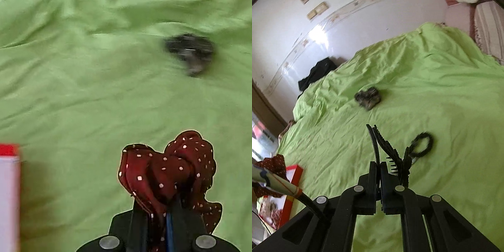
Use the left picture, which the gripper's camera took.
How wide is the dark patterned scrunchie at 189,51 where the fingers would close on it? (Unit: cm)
8.3 centimetres

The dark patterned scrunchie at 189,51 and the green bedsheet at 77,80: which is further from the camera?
the dark patterned scrunchie

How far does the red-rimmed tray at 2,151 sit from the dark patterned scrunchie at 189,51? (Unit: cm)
34.6 centimetres

